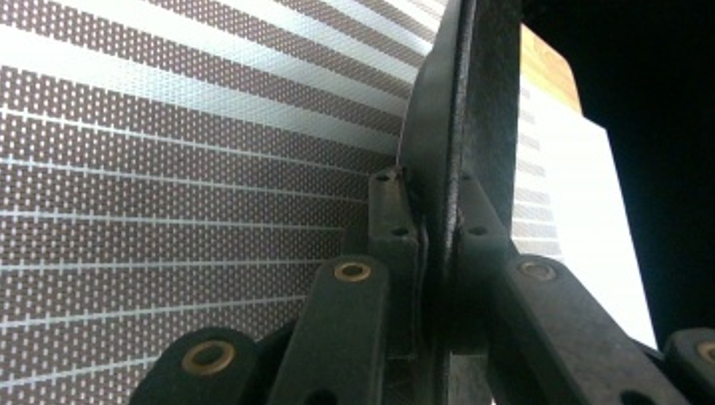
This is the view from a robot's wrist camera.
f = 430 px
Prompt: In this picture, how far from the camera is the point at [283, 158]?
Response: 16.3cm

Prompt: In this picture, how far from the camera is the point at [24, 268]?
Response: 10.5cm

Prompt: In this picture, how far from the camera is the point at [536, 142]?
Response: 34.4cm

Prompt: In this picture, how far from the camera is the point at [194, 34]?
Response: 14.9cm

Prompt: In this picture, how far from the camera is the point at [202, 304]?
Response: 13.2cm

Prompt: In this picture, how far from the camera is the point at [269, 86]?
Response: 16.7cm

